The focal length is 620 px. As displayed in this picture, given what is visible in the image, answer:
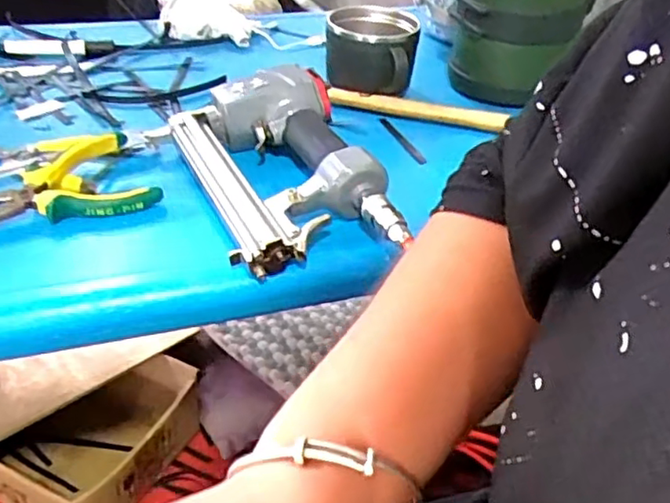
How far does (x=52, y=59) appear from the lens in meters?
0.741

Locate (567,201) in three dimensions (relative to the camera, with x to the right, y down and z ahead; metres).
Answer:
(0.089, -0.019, 0.235)

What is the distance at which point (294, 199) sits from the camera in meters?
0.477

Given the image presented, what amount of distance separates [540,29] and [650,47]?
0.502m

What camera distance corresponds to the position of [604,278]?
0.212 m

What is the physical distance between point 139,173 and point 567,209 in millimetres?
430

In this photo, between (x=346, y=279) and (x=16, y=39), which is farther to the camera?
(x=16, y=39)

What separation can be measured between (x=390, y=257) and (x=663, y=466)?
0.341 metres

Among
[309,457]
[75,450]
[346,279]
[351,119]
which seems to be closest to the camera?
[309,457]

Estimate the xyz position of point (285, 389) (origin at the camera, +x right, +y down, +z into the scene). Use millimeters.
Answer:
(-69, 195, 882)

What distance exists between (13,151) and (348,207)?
0.320 meters

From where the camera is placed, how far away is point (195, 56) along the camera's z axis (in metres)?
0.793

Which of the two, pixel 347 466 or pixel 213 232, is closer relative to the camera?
pixel 347 466

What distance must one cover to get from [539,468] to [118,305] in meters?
0.317

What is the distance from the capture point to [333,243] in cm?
48.5

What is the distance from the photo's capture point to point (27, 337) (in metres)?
0.412

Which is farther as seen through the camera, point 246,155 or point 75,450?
point 75,450

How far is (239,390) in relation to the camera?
0.905 m

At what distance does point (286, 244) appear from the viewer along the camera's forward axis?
0.439 meters

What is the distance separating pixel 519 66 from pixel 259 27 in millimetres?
390

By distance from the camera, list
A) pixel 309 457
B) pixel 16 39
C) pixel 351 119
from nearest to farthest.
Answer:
pixel 309 457 → pixel 351 119 → pixel 16 39

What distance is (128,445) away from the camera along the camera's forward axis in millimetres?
898

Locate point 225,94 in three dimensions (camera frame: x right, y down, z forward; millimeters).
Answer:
(-103, -147, 578)
